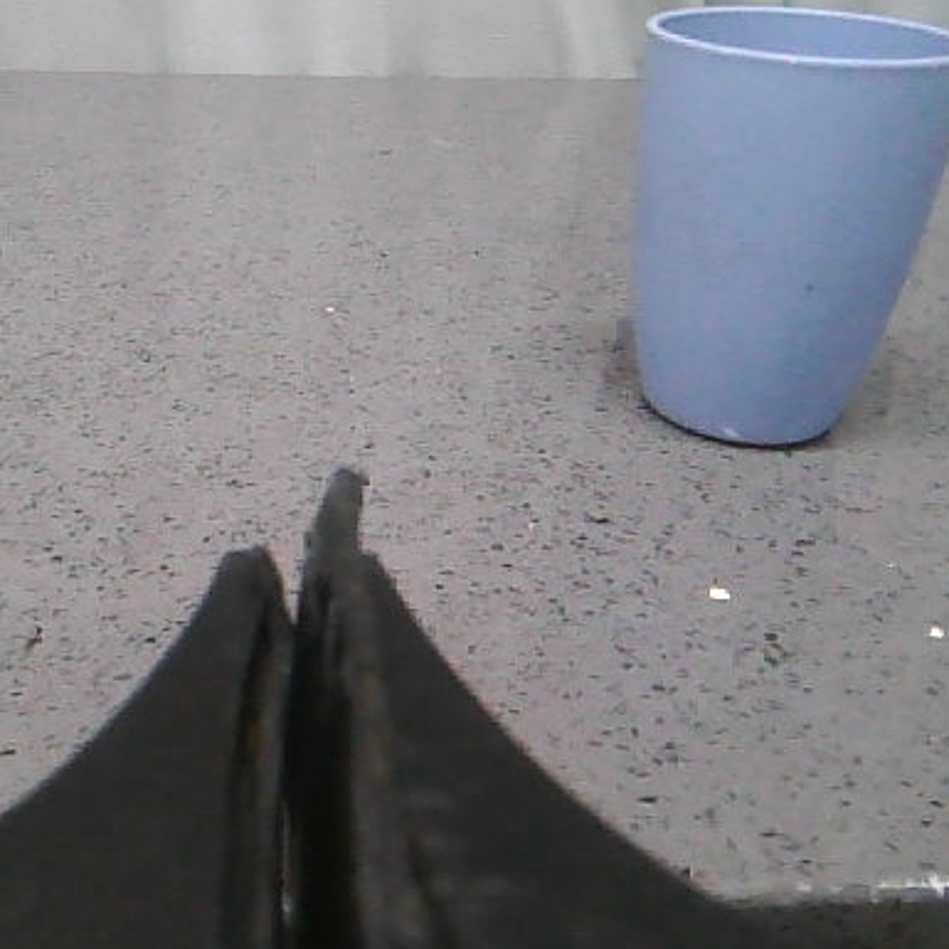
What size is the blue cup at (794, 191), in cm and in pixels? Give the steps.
Actual size ≈ 12.2 cm
Edge pixels: (765, 447), (816, 11)
Apparent size = √((816 − 765)² + (447 − 11)²) = 439 px
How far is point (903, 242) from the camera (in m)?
0.30
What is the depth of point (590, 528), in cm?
29.1
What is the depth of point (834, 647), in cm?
25.2
